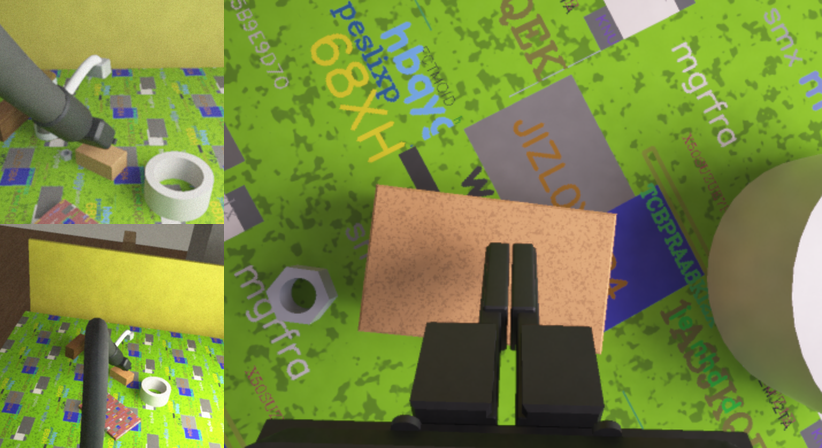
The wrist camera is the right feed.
Q1. I need to know: is the box at <448, 259> over 23 cm from the camera?
A. No
B. Yes
A1. A

Q2. What's the camera depth reading for the nut at <287, 301>?
A. 9.0 cm
B. 15.7 cm
C. 27.4 cm
A2. B

Q3. Looking at this photo, what's the depth of the spot at pixel <683, 162>?
A. 34.6 cm
B. 18.2 cm
A3. B

Q4. need distance the box at <448, 259> to the spot at pixel <382, 121>
A. 4.1 cm
B. 6.8 cm
A4. B

Q5. What depth does the camera see the spot at pixel <382, 121> at?
A. 11.7 cm
B. 16.8 cm
A5. B

Q6. Please give distance of the spot at pixel <514, 151> from the nut at <287, 301>.
A. 5.6 cm
B. 10.3 cm
A6. B

Q7. How far away from the viewer does the spot at pixel <697, 86> sit?
A. 26.4 cm
B. 18.3 cm
A7. B

